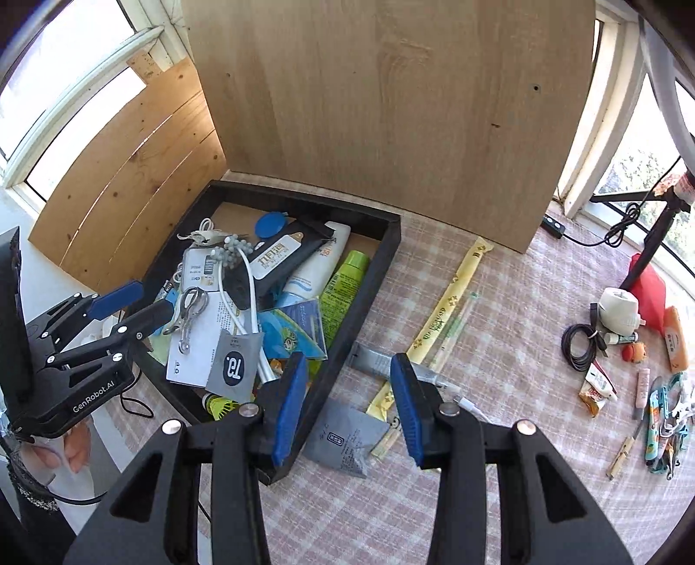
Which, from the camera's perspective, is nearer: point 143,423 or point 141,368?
point 141,368

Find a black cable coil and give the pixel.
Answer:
[578,343]

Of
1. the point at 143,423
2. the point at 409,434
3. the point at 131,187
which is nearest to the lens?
the point at 409,434

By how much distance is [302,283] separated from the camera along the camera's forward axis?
30.0 centimetres

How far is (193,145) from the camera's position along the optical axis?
403mm

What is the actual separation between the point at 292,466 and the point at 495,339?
26.8 cm

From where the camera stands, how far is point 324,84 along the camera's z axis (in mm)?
251

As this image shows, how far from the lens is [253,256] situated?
327 millimetres

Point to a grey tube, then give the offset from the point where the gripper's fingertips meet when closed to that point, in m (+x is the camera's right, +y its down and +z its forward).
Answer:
(378, 361), offset (0.030, 0.037, 0.139)

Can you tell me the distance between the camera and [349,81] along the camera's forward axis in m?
0.237

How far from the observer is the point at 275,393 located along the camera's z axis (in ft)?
0.275

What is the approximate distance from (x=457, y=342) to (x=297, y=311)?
0.174 metres

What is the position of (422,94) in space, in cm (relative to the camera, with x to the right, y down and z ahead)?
(7.6, -20.1, 21.3)

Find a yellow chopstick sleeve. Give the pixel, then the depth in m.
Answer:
(448, 313), 0.278 m

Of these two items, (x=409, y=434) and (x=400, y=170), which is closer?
(x=409, y=434)

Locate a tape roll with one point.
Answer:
[619, 313]

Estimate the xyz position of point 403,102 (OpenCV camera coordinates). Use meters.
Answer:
(0.059, -0.200, 0.231)

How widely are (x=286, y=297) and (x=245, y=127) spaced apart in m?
0.305

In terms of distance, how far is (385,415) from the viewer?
0.249 metres

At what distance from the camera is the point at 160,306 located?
15.9 centimetres

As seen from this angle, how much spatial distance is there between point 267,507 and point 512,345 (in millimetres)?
340
